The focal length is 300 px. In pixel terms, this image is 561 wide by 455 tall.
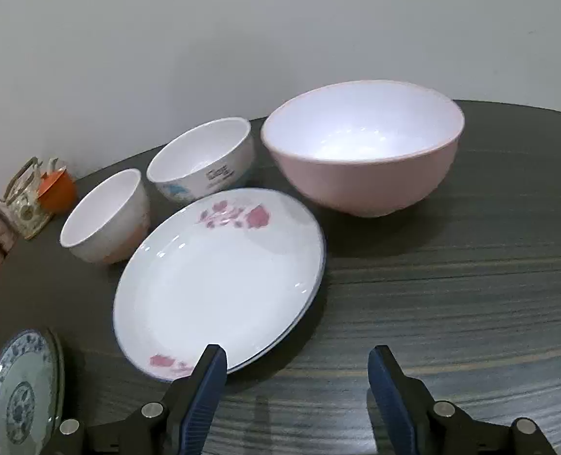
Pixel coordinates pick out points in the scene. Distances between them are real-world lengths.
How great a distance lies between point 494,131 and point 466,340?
287mm

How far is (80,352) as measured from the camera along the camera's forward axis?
0.724ft

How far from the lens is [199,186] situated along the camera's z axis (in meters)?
0.262

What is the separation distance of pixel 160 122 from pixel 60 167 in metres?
0.294

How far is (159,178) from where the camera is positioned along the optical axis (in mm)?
293

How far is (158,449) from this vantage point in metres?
0.058

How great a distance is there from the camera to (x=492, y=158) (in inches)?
10.11

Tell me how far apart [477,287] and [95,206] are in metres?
0.392

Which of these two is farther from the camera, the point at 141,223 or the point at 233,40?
the point at 233,40

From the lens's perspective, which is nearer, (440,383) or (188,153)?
(440,383)

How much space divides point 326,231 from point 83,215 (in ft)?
0.920

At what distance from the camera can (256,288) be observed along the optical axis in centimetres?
20.8

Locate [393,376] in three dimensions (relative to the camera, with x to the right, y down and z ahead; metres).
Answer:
(0.036, 0.047, 0.083)

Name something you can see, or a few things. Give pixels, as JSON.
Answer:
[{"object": "plain white bowl", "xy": [105, 215]}, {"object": "pink bowl", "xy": [363, 158]}]

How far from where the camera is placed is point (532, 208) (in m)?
0.197

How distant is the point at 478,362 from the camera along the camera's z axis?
132 mm

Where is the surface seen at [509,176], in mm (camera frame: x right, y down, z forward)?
(223, -60, 232)

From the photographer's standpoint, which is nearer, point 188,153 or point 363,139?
point 363,139
